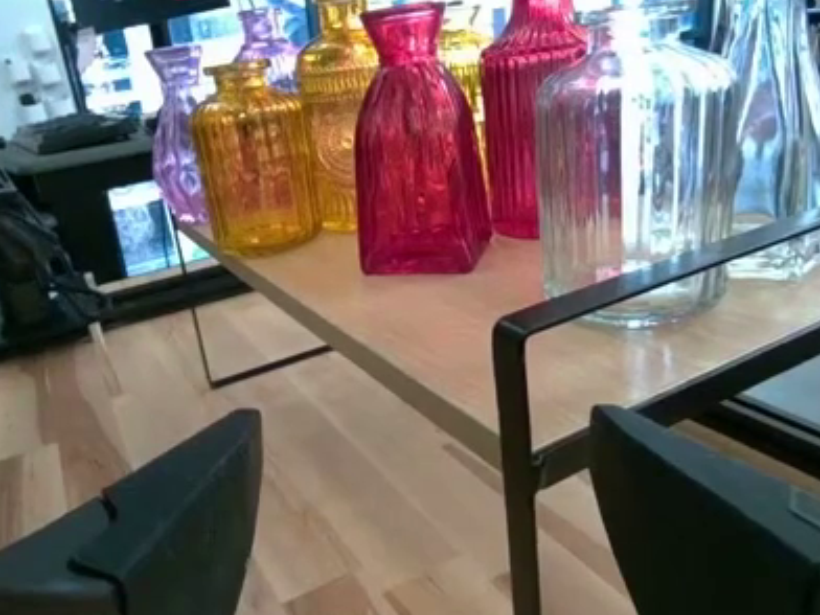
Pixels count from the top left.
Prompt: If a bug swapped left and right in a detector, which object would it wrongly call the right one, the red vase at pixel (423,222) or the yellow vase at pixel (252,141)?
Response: the yellow vase

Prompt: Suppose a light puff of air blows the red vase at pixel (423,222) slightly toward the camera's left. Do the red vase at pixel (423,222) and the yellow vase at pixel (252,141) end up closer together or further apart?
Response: closer together

